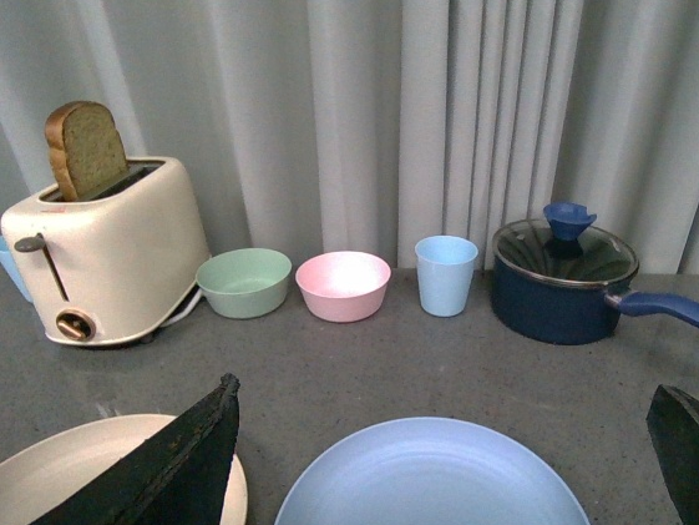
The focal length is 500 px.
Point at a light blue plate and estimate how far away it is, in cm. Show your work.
Pixel: (436, 508)
Edges: (285, 498), (577, 498)
Span in the image = 577 - 285 = 292 px
True span ~ 21.1 cm
Distance = focal length * true span / span in the image = 500 * 21.1 / 292 = 36.1 cm
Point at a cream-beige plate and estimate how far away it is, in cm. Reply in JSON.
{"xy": [75, 470], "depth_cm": 39.3}
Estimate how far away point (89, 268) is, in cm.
48.7
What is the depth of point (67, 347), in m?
0.55
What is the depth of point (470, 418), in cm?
46.8
